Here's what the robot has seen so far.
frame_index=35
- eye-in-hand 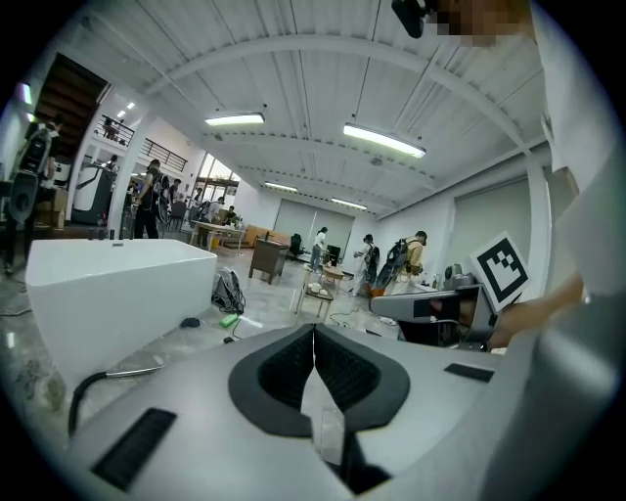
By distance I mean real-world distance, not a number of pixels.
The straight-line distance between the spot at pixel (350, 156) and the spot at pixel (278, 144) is 1.45 m.
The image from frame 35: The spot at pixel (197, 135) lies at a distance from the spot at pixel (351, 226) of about 4.98 m.
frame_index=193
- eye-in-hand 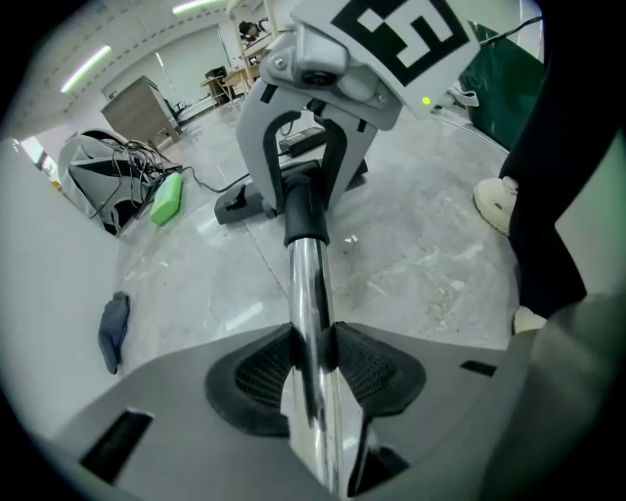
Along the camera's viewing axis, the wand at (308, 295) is 0.11 m out.
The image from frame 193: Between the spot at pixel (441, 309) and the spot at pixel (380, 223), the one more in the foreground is the spot at pixel (441, 309).
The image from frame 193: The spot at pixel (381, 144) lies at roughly 0.29 m from the camera.
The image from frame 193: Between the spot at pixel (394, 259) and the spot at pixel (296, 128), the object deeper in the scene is the spot at pixel (296, 128).
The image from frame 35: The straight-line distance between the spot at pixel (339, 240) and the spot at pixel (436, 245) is 2.79 m.
